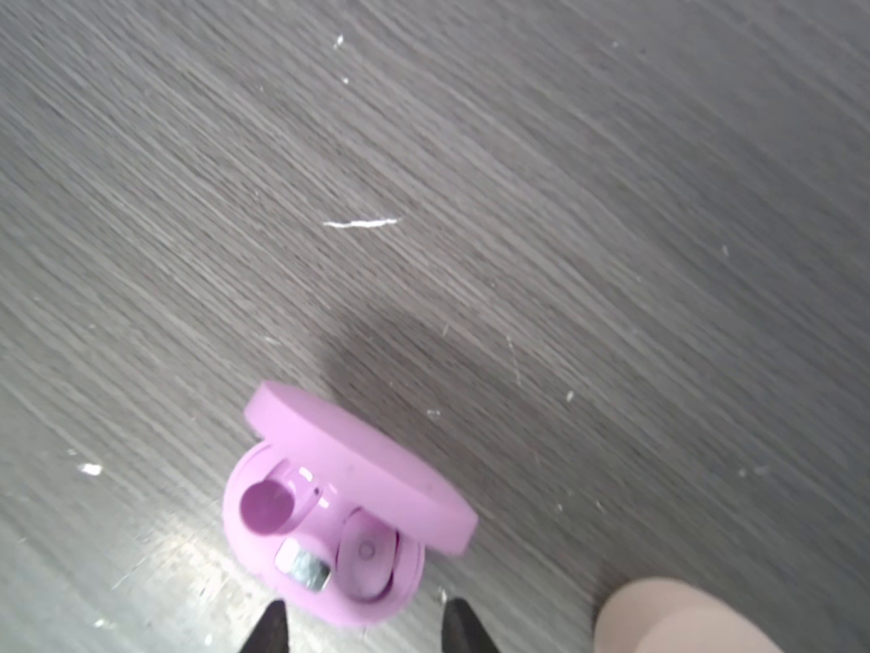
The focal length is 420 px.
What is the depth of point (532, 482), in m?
0.132
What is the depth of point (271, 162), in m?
0.139
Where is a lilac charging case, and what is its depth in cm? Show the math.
Pixel: (302, 524)
Opposite edges: (243, 457), (421, 575)
Span in the image = √((421 - 243)² + (575 - 457)²) = 214 px
True span ≈ 5.9 cm
Depth = focal length · true span / span in the image = 420 · 5.9 / 214 = 11.6 cm
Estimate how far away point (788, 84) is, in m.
0.132
